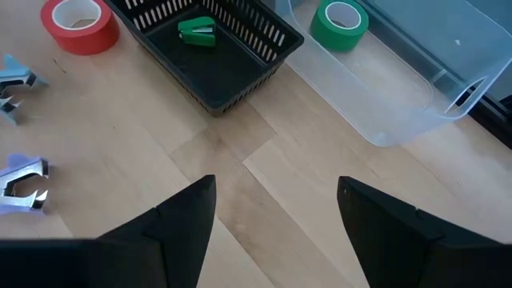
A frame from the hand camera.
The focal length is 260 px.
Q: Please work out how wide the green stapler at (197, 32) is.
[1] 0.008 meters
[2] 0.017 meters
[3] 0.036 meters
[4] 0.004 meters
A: 3
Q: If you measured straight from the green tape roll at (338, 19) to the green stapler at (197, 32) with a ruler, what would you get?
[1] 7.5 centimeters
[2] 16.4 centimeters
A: 2
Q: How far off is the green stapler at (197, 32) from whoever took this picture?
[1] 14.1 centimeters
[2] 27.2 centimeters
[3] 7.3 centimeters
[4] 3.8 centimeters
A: 2
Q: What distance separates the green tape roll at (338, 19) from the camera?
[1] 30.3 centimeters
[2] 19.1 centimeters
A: 1
